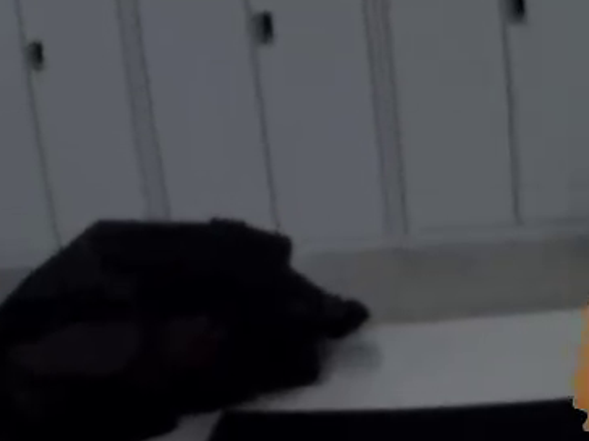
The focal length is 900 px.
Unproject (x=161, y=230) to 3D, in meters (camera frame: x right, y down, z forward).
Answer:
(-0.158, 0.012, 1.057)

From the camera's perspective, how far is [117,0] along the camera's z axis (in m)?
3.474

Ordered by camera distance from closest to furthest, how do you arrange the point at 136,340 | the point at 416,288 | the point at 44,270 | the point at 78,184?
the point at 136,340 < the point at 44,270 < the point at 416,288 < the point at 78,184

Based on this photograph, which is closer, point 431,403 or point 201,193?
point 431,403

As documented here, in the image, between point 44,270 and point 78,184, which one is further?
point 78,184

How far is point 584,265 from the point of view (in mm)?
3152

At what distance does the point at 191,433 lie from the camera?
910 mm

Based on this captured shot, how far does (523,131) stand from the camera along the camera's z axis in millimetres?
3388

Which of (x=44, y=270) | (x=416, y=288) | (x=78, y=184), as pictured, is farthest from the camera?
(x=78, y=184)

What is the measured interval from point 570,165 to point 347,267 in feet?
3.229

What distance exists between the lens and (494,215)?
3.526 metres

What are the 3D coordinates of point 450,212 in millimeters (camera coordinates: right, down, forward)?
(629, -30, 3552)

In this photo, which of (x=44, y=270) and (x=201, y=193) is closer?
(x=44, y=270)

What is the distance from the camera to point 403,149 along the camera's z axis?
11.476 feet

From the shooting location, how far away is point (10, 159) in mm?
3784

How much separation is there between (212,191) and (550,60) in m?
1.480

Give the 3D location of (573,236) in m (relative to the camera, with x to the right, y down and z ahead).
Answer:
(1.145, 0.075, 3.489)

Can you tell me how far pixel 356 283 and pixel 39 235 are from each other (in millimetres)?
1508

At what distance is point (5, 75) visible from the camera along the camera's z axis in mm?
3654

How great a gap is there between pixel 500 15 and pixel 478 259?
3.087 ft

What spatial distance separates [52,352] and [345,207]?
111.31 inches

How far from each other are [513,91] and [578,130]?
1.013 feet

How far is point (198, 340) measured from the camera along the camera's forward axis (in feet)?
2.894
